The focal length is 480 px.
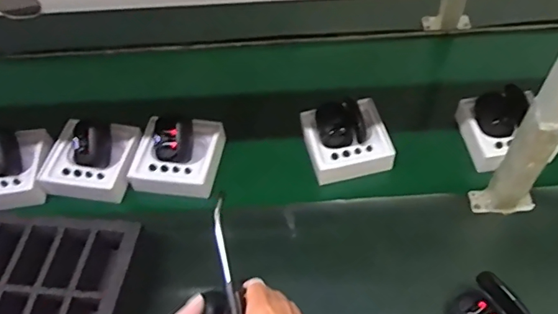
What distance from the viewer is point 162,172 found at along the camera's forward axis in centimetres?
85.5

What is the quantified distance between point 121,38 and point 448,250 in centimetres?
80.6

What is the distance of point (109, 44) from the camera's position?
1103mm

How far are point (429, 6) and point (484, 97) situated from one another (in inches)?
11.05

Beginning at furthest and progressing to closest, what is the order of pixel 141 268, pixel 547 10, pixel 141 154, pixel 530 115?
pixel 547 10 > pixel 141 154 > pixel 141 268 > pixel 530 115

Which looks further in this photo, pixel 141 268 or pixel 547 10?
pixel 547 10

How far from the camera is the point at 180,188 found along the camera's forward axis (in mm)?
826

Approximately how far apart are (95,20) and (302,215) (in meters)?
0.629

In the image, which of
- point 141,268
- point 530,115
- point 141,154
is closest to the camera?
point 530,115

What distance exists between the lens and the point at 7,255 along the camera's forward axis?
0.733m

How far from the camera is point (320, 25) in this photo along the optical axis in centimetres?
109.5

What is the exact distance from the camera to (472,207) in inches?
31.08

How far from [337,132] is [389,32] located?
36.3 cm

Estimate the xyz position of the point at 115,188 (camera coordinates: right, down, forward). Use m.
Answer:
(-0.278, 0.055, 0.845)

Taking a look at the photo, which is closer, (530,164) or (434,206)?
(530,164)

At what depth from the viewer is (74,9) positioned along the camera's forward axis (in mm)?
510

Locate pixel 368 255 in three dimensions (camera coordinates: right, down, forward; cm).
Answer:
(14.5, 15.9, 77.0)

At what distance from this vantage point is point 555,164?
0.958m

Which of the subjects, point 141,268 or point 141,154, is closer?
point 141,268

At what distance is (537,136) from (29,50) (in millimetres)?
1055

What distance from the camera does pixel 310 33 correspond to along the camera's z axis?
1.109m

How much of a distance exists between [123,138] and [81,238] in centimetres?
22.7

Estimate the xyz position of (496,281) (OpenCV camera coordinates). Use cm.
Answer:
(30.0, 17.1, 64.0)
